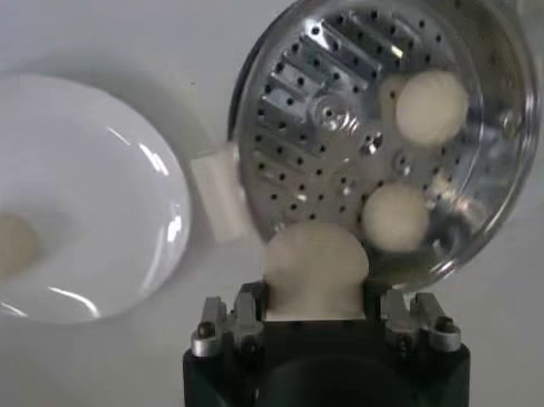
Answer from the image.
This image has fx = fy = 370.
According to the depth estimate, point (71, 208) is 50 centimeters from the camera.
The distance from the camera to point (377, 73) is 37 centimeters.
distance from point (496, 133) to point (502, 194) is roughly 7 centimeters
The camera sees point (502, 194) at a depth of 36 centimeters.
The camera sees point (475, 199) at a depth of 39 centimeters.
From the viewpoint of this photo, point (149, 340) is 57 centimeters away.
